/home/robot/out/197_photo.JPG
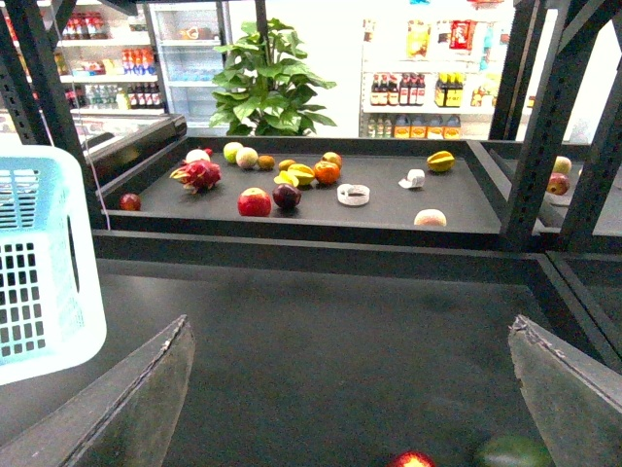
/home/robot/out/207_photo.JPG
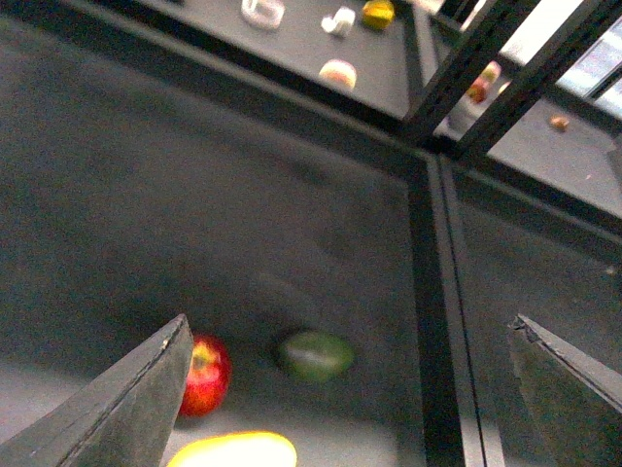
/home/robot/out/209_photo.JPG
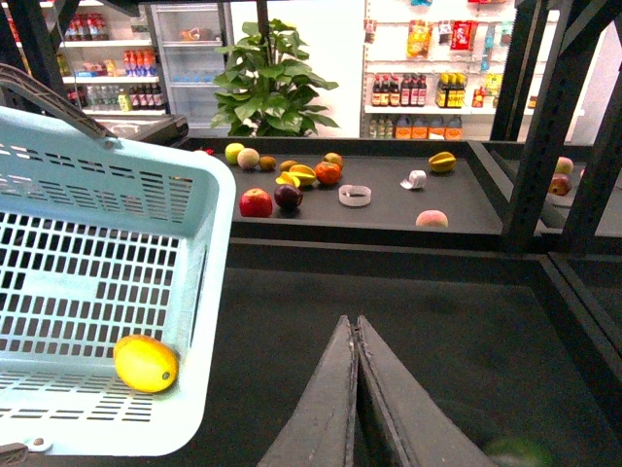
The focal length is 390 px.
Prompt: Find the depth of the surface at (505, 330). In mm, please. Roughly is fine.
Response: 698

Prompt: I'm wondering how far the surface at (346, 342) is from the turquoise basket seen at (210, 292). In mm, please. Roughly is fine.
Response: 307

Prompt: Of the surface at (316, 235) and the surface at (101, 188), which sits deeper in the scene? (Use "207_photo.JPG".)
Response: surface at (316, 235)

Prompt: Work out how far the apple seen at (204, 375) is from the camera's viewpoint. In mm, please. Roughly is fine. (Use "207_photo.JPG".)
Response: 354

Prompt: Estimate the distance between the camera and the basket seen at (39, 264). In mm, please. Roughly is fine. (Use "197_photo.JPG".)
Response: 541

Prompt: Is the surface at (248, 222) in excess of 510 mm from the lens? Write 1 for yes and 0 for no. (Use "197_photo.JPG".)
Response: 1

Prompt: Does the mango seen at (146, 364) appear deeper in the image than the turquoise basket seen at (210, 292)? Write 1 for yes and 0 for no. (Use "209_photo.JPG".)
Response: 1

